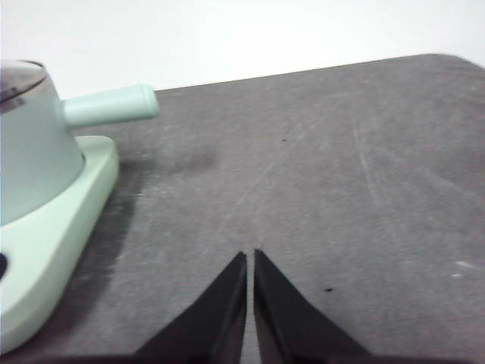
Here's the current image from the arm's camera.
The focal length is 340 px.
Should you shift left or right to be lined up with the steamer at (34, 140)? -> left
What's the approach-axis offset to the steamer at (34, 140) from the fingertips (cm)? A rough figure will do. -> roughly 16 centimeters
